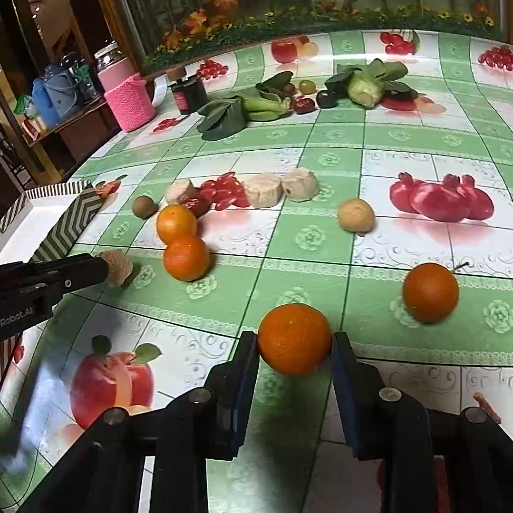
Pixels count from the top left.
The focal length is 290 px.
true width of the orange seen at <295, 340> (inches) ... 1.2
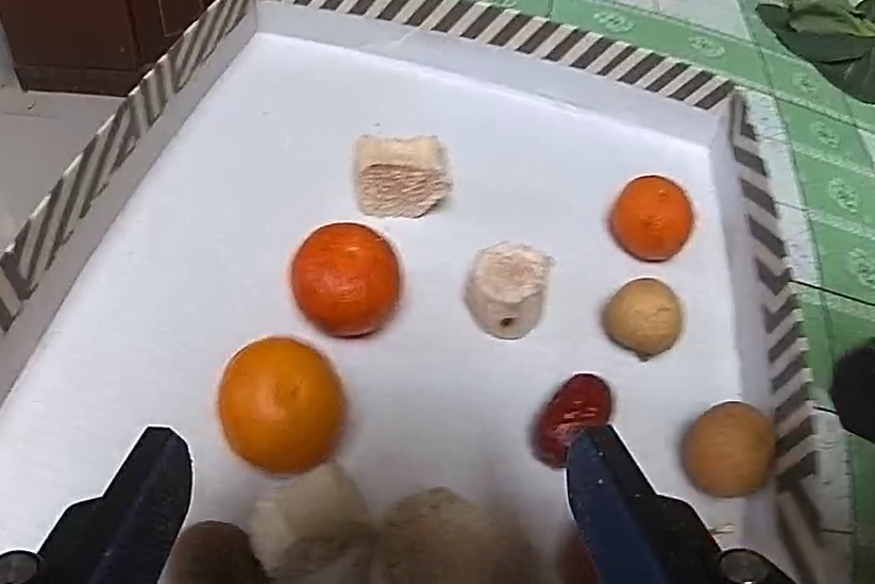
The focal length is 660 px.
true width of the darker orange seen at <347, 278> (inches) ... 1.3
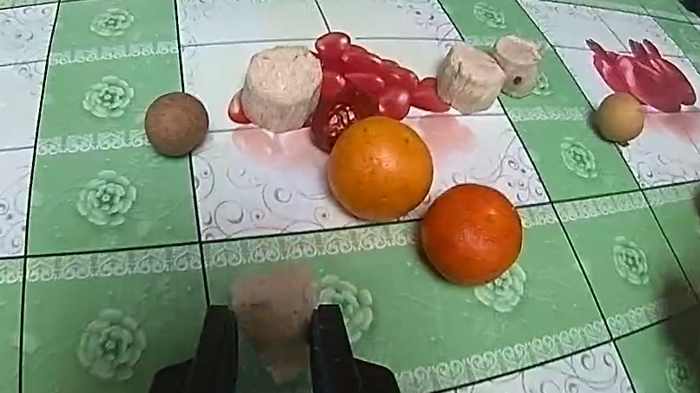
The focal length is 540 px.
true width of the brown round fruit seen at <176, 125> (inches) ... 0.9
